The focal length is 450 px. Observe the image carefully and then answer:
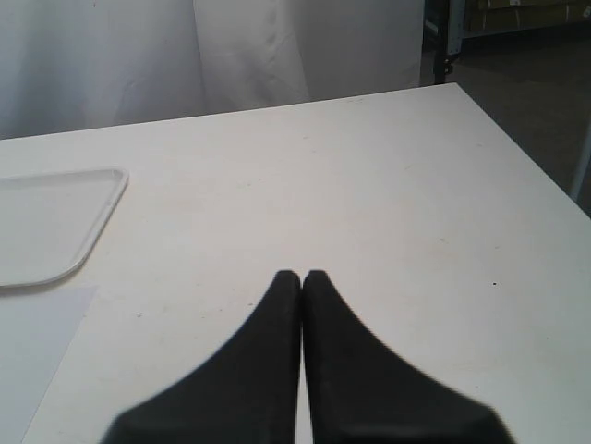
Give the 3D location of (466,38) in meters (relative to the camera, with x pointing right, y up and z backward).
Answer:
(1.010, 0.958, -2.694)

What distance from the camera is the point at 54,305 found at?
37.9 centimetres

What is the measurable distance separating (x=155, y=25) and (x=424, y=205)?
1.924 ft

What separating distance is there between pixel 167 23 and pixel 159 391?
0.66 metres

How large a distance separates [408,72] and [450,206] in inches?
21.39

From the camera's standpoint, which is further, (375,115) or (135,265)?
(375,115)

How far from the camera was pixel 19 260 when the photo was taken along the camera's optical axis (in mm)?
431

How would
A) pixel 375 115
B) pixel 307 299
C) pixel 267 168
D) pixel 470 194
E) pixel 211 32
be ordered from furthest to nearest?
pixel 211 32
pixel 375 115
pixel 267 168
pixel 470 194
pixel 307 299

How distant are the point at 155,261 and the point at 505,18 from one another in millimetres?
2746

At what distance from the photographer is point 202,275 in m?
0.39

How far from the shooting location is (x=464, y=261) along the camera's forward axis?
37.8 centimetres

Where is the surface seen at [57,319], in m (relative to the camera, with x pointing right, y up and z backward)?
(-0.188, -0.093, -0.365)

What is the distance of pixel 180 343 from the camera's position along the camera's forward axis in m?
0.33

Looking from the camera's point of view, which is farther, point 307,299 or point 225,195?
point 225,195

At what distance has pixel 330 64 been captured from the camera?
879 mm

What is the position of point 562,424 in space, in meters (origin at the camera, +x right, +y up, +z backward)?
(0.153, -0.126, -0.261)

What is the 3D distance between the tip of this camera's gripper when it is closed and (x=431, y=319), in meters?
0.24

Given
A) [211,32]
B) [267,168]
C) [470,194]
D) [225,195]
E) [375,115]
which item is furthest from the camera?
[211,32]

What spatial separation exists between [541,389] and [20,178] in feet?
1.92

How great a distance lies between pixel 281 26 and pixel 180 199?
44.7 cm

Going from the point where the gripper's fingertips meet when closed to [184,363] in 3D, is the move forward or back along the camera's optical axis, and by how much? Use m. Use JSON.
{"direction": "forward", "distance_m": 0.200}

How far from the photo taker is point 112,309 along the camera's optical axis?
0.37 m

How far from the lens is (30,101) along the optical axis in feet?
2.71

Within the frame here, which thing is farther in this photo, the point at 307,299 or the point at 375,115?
the point at 375,115

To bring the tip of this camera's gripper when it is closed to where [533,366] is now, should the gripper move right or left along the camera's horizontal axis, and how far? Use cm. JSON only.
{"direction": "right", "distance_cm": 15.0}

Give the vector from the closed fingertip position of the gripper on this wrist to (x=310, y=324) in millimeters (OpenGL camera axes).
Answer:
(2, 10, 31)

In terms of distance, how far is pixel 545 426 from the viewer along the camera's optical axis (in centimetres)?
26.1
